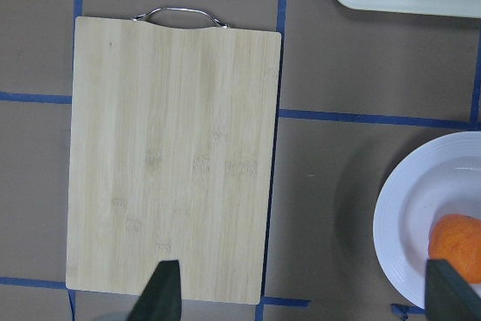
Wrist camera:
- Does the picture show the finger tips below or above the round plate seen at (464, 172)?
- below
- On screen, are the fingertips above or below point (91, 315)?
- above
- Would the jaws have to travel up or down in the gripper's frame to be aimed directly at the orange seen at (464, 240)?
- down
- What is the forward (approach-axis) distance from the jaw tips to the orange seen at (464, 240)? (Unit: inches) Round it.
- 10 in
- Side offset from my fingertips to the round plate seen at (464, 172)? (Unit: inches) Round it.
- right by 9 in
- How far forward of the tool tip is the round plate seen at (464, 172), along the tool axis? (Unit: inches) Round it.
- 12 in
